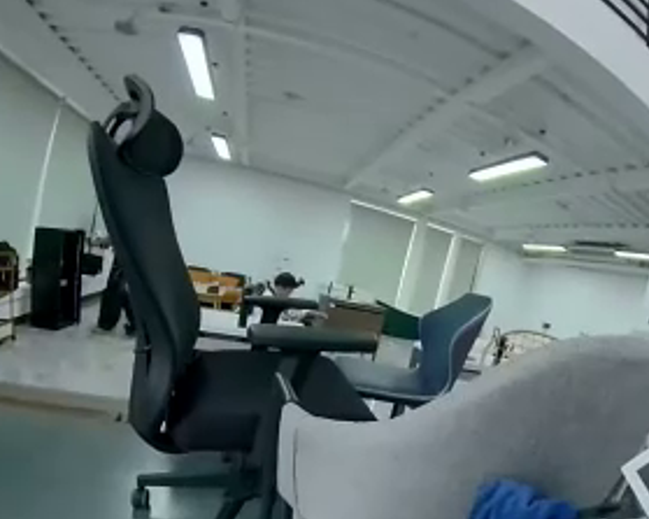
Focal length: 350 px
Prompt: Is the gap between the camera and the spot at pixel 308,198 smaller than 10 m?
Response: Yes.

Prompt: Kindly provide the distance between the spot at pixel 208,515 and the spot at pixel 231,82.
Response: 4.02 m.

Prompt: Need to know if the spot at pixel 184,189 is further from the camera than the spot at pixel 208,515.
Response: Yes.

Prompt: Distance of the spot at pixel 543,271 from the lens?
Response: 5.07 m.

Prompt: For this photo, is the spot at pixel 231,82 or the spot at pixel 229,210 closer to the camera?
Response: The spot at pixel 231,82.

